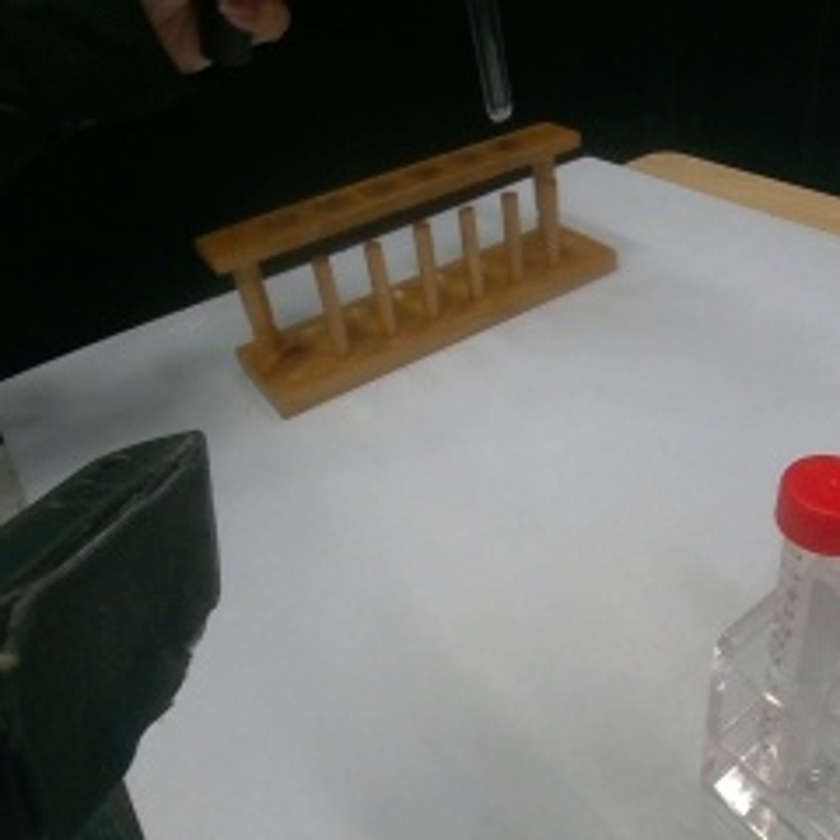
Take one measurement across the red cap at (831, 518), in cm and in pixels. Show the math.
Real span ≈ 2.1 cm
Endpoints: (831, 456), (831, 554)
Span in the image = 554 − 456 = 98 px
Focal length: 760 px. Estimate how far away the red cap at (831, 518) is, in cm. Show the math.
Distance = focal length × real span / span in the image = 760 × 2.1 / 98 = 16.3 cm
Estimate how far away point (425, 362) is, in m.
0.442
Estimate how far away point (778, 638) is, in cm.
18.1
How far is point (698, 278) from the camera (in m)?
0.487
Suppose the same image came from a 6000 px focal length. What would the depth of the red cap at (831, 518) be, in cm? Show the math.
Distance = focal length × real span / span in the image = 6000 × 2.1 / 98 = 128.6 cm
